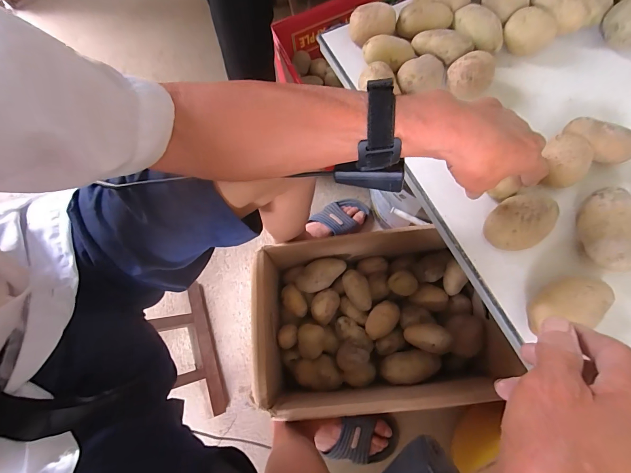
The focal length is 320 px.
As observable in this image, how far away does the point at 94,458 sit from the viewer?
319 mm

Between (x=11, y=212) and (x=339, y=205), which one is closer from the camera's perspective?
(x=11, y=212)

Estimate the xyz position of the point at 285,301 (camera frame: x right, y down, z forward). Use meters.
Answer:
(-0.062, 0.134, 0.665)

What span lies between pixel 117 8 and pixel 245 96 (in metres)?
1.134

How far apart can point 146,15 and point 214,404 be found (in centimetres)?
116.0

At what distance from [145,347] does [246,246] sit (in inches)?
16.73

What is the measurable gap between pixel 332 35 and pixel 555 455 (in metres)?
0.569

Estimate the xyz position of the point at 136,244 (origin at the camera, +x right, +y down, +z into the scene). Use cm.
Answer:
(-20.3, 0.9, 36.3)

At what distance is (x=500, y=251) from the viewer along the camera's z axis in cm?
38.5

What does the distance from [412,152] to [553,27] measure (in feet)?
1.231

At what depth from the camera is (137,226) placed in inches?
13.98

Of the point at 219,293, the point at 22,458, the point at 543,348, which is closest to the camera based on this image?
the point at 543,348

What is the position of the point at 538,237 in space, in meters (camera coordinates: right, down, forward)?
(0.244, 0.001, 0.352)

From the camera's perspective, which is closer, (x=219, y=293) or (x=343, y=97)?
(x=343, y=97)

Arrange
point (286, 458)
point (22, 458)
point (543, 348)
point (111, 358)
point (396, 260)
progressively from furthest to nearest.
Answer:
point (396, 260), point (286, 458), point (111, 358), point (22, 458), point (543, 348)

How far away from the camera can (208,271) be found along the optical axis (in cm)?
81.8

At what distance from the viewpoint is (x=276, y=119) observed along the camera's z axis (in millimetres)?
254

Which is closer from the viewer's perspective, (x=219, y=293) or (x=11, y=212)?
(x=11, y=212)

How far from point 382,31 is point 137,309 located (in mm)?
514

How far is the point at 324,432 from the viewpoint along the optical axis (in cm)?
62.7

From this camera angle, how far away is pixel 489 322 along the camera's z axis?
1.907 feet

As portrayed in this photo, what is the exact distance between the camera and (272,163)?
0.278 metres

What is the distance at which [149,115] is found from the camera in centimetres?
23.9
